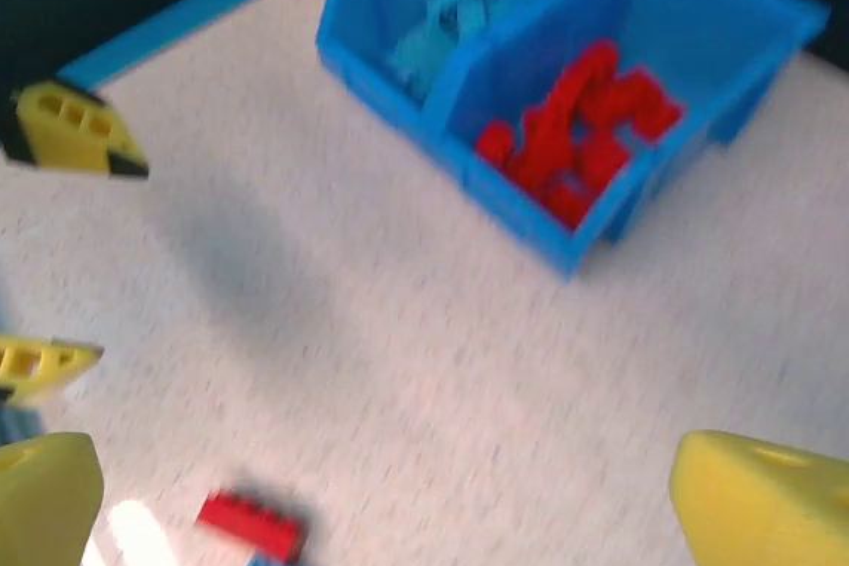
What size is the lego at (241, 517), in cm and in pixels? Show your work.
Actual size ~ 6.6 cm
Edges: (206, 501), (302, 546)
Size in the image = sqrt((302 - 206)**2 + (546 - 501)**2) = 106 px
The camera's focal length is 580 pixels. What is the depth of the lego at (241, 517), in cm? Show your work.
Distance = focal length * actual size / size in the image = 580 * 6.6 / 106 = 36.1 cm
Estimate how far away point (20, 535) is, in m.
0.075
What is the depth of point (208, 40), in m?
0.626
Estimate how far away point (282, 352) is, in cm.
44.2
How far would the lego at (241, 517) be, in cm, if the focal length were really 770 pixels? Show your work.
Distance = focal length * actual size / size in the image = 770 * 6.6 / 106 = 47.9 cm
